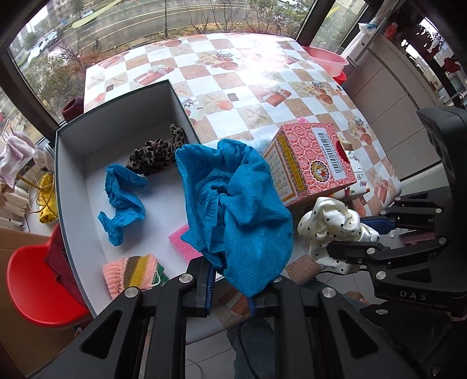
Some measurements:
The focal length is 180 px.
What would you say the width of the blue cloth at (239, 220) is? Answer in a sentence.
A grasp on the blue cloth at (239, 220) requires a jaw opening of about 5.1cm.

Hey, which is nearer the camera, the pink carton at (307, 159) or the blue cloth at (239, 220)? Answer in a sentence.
Comparing the pink carton at (307, 159) and the blue cloth at (239, 220), the smaller distance from the camera belongs to the blue cloth.

